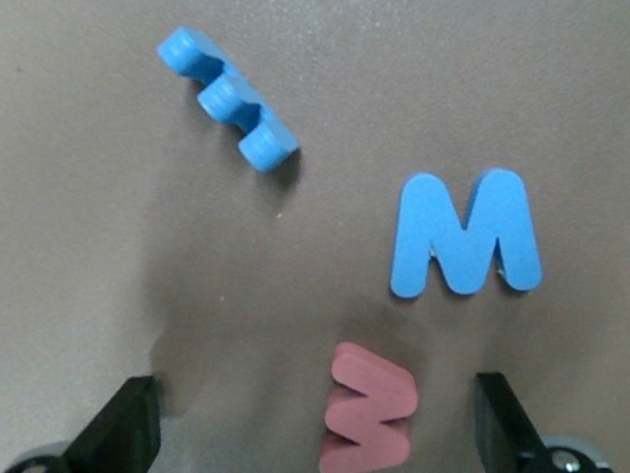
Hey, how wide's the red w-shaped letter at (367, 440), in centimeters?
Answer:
2.0 cm.
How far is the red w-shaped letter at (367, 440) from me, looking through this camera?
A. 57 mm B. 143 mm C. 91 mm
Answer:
B
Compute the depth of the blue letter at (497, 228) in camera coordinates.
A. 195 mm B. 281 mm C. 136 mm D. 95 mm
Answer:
C
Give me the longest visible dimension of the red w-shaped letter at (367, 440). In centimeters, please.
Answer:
3.2 cm.
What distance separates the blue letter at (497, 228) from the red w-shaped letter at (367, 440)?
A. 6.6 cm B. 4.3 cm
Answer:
A
